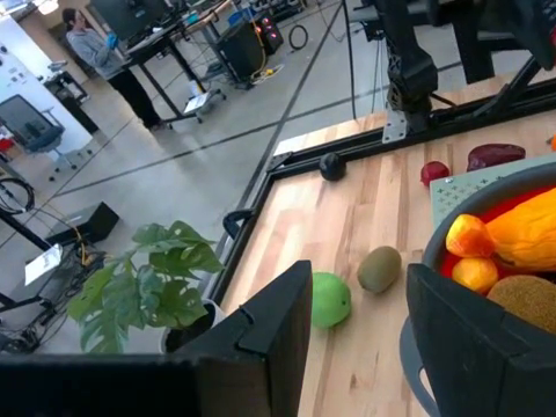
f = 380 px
1. Would the green ball take up less of the picture if it were relocated to the kiwi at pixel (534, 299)'s position?
no
2. If a detector's box slid from the kiwi onto the green ball by mistake, did it slide left or right?
left
3. If the green ball is ranked as more distant from the camera than the kiwi, is that ranking correct or wrong?
correct
4. Listing the green ball and the kiwi by position from left to right, someone accidentally reversed the order. Which ended up last, the kiwi or the green ball?
the green ball
